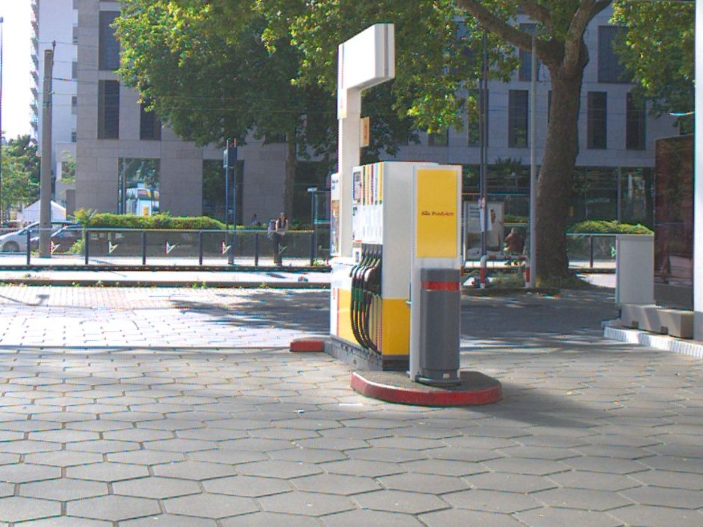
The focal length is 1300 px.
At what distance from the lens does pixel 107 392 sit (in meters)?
10.7

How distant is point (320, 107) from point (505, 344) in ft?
179

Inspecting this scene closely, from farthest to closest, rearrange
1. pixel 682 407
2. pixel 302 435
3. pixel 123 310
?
pixel 123 310
pixel 682 407
pixel 302 435

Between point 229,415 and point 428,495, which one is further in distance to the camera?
point 229,415

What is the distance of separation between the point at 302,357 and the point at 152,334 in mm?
3622

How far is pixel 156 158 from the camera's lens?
251ft

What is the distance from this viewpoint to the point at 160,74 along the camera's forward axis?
61.4m

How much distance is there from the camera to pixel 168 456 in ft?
25.9

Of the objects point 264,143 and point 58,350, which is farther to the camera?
point 264,143

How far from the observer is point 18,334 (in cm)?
1607

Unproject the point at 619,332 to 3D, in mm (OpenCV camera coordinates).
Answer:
(3440, 841, 17096)

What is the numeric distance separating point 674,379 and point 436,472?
17.8ft

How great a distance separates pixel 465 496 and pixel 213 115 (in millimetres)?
61114

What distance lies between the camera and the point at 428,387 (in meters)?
10.6

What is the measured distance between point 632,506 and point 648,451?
1.42 metres

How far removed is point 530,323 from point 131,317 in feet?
20.1

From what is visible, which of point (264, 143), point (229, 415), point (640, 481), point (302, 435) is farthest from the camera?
point (264, 143)

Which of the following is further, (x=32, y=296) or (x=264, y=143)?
(x=264, y=143)

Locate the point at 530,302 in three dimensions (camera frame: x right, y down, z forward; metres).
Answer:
(3.26, 0.67, 24.24)

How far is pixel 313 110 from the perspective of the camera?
63.7 m

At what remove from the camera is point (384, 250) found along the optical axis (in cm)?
1208

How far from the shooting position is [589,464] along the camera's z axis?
7981 mm

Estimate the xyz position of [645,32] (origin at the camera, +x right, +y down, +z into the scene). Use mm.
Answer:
(7925, -5964, 35616)
